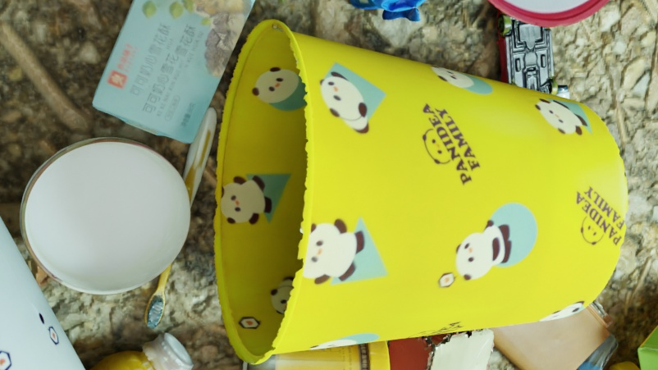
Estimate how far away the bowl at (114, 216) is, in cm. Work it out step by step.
Endpoints: (19, 218), (190, 218)
True span ~ 12.6 cm
Span in the image = 190 - 19 = 171 px
Focal length ~ 750 px
Distance from the camera = focal length * true span / span in the image = 750 * 12.6 / 171 = 55.3 cm
